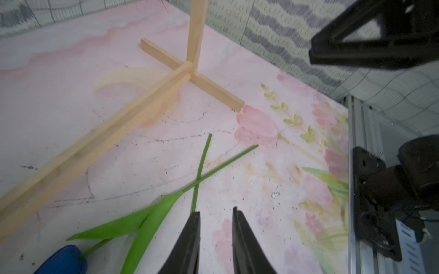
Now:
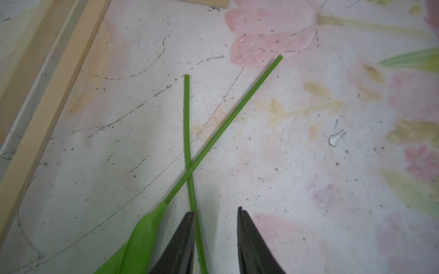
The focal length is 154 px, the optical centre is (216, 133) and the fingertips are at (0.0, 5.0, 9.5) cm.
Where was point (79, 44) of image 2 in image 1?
[165, 97]
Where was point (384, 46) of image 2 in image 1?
[304, 161]
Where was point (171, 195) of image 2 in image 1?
[184, 191]
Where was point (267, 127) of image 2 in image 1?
[243, 175]
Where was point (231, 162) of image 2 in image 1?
[221, 186]
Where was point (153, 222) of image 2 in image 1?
[171, 202]
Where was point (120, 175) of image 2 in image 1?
[159, 169]
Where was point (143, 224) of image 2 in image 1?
[166, 202]
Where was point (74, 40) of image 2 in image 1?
[164, 95]
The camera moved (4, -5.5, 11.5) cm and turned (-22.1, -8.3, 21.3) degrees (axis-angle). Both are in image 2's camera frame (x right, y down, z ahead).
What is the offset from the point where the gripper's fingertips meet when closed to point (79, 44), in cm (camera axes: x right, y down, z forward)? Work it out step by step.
Match in image 1: (165, 97)
Lens distortion: small
With the camera's turn undone = (165, 97) rotated by (22.1, 8.3, -21.3) degrees = (160, 50)
Shift in x = 160 − 79 = 81 px
Pixels from centre = 160 − 216 = -56 px
Depth = (focal length × move right − pixels from centre × move ahead) / shift = (154 × 4 − (-56) × 11.5) / 81 = (616 − (-644)) / 81 = 1260 / 81 = 15.6 cm
Right of the camera ≈ -13.9 cm
Down from the camera ≈ -8.5 cm
From the fingertips = (right, down, depth) − fingertips = (-13.9, -8.5, 15.6) − (0.0, 5.0, 9.5) = (-13.9, -13.5, 6.1) cm
Between the fingers? no
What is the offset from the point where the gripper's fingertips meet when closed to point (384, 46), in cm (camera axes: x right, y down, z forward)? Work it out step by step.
Match in image 1: (304, 161)
Lens distortion: small
With the camera's turn undone = (304, 161) rotated by (22.1, 8.3, -21.3) degrees = (335, 57)
Shift in x = 335 − 384 = -49 px
Pixels from centre = 335 − 216 = 119 px
Depth = (focal length × move right − pixels from centre × move ahead) / shift = (154 × 4 − 119 × 11.5) / (-49) = (616 − 1368.5) / (-49) = -752.5 / (-49) = 15.4 cm
Right of the camera ≈ 16.9 cm
Down from the camera ≈ -8.2 cm
From the fingertips = (right, down, depth) − fingertips = (16.9, -8.2, 15.4) − (0.0, 5.0, 9.5) = (16.9, -13.2, 5.9) cm
Between the fingers? no
